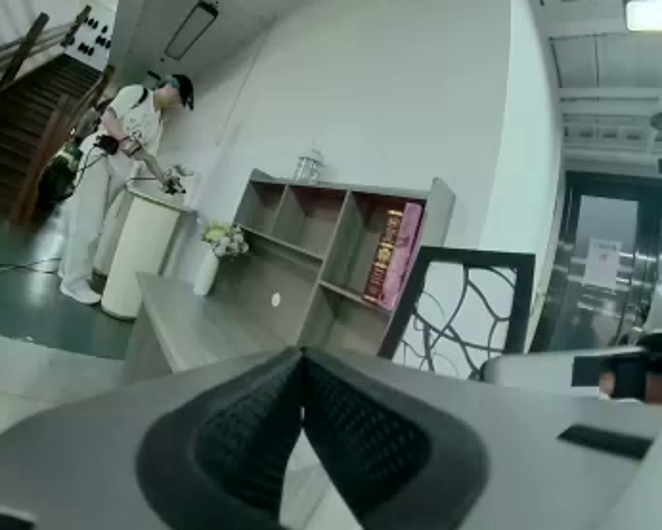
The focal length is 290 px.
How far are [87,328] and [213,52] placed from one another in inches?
121.52

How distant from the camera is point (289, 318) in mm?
1043

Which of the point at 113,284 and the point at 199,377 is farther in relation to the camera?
the point at 113,284

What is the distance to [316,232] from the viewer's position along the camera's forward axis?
1051 mm

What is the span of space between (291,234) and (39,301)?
1.389 m

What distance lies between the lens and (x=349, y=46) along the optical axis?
1.164 meters

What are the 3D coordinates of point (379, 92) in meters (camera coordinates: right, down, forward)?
(0.201, -0.646, 0.974)

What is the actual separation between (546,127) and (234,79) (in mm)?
2443

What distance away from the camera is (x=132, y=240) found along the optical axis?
1.403 metres

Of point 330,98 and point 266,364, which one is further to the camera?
point 330,98

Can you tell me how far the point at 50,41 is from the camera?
2.494 m

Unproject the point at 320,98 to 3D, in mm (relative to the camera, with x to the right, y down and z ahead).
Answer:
(-37, -782, 1217)

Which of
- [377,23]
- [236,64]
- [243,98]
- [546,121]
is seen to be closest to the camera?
[546,121]

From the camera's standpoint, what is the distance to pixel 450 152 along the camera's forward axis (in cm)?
75.7

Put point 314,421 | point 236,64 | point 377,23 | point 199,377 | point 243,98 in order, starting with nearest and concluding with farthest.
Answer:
1. point 199,377
2. point 314,421
3. point 377,23
4. point 243,98
5. point 236,64

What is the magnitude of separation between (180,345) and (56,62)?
5.915m

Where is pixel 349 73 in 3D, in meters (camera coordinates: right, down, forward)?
(0.101, -0.849, 1.118)

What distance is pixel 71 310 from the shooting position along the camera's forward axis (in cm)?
121.2

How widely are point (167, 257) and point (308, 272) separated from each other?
4.784 ft

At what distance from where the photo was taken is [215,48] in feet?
8.120

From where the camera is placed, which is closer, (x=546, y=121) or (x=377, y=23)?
(x=546, y=121)

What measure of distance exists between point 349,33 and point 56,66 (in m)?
5.435

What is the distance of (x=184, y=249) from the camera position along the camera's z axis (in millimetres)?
1851
